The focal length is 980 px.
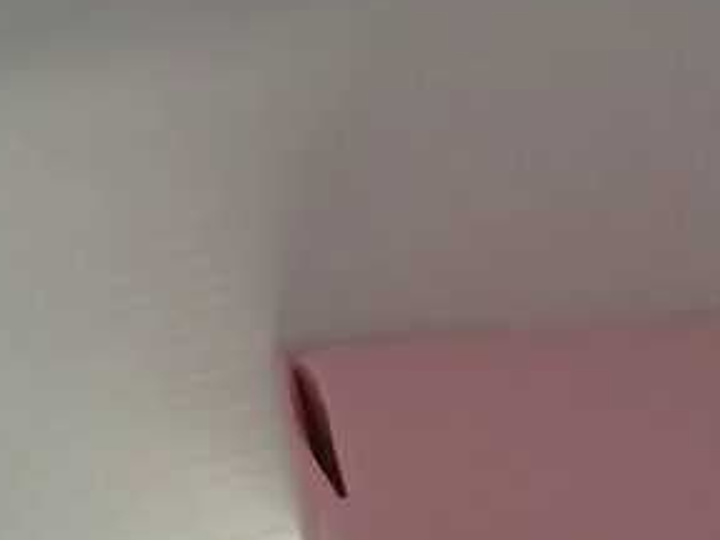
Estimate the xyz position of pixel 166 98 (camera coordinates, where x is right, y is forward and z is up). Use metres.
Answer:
(-0.040, 0.201, 0.035)

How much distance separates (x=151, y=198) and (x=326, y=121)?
4.0 centimetres

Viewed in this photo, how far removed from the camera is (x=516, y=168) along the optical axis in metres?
0.211

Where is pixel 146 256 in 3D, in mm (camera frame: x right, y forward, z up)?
(-45, 206, 3)

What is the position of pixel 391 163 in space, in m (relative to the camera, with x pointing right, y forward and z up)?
(0.007, 0.208, 0.022)

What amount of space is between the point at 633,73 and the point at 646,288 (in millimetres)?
47

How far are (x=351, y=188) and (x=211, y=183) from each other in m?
0.029

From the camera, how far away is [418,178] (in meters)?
0.209

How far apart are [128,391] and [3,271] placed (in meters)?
0.036

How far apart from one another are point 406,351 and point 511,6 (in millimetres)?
75

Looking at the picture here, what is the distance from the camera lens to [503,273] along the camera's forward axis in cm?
21.4

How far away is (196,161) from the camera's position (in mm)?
204

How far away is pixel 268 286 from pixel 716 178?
0.331 feet

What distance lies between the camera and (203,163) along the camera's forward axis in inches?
8.04

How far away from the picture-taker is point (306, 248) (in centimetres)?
20.9

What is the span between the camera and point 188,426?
0.694 feet

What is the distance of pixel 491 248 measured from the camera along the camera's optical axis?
0.699 feet

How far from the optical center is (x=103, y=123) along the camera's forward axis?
20.1 centimetres
